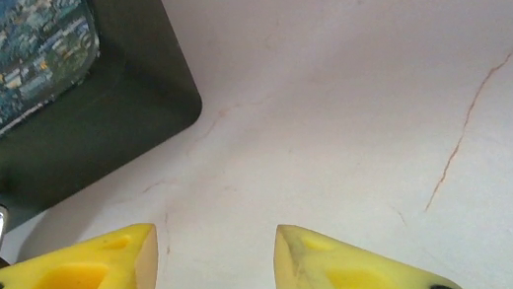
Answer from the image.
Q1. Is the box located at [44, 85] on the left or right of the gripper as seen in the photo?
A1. Left

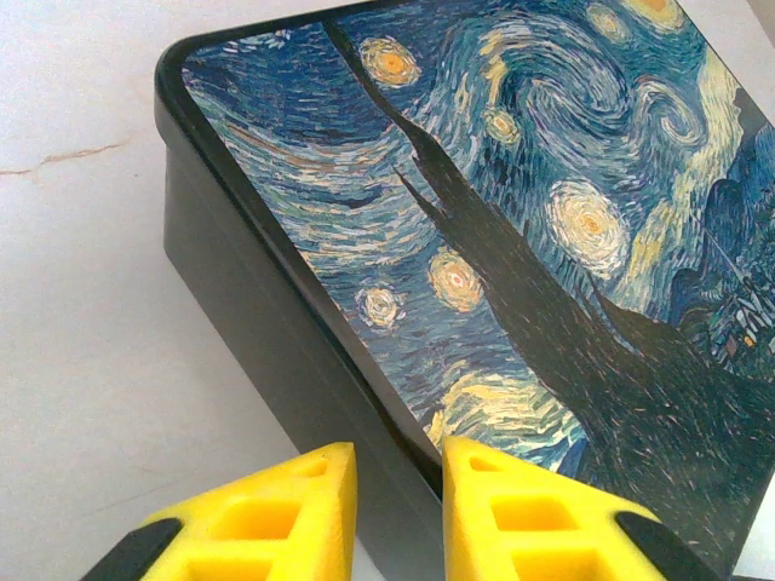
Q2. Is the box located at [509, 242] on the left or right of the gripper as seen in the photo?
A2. Right

